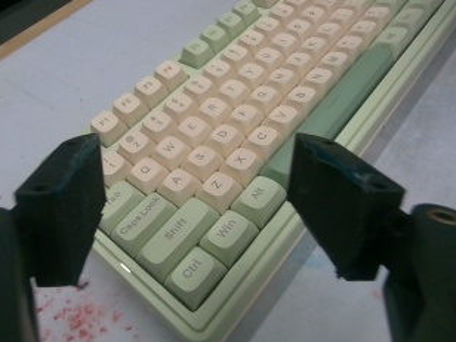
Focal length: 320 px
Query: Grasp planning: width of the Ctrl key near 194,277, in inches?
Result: I'd estimate 0.9 in.
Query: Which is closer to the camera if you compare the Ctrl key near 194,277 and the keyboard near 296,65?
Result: The Ctrl key sits closer.
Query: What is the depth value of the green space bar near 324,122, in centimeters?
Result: 16.8 cm, roughly.
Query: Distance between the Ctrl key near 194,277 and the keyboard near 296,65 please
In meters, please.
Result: Somewhere around 0.144 m.
